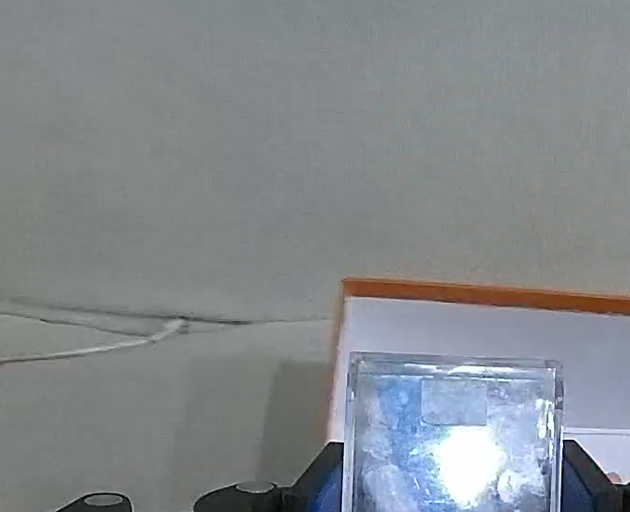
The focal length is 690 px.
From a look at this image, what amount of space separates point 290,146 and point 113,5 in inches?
6.78

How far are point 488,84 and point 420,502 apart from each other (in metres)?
0.388

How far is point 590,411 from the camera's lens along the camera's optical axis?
38.0cm

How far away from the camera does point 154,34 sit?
18.60 inches

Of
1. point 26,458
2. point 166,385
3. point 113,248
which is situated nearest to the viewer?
point 26,458

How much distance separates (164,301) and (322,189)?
5.97 inches

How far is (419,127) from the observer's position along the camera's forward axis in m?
0.471

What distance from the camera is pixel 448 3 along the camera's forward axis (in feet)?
1.472

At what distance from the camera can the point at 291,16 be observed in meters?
0.460

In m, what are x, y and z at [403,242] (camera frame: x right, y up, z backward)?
(0.063, 0.010, -0.496)

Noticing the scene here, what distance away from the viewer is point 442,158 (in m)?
0.475

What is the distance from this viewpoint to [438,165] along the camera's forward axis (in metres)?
0.476

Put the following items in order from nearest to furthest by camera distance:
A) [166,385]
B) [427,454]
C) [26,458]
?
[427,454], [26,458], [166,385]

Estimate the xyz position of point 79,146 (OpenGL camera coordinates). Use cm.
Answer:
(-18.0, 8.3, -49.8)

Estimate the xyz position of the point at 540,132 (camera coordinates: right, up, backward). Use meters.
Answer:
(0.156, 0.089, -0.463)

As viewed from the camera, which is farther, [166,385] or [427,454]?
[166,385]

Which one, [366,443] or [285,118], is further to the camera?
[285,118]

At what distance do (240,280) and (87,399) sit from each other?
14.4cm

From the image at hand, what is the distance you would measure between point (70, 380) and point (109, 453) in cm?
7.9

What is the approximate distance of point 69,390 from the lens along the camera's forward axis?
0.461 metres

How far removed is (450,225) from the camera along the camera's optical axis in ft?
1.604

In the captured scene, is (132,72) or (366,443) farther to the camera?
(132,72)

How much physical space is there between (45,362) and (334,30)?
31.5 cm
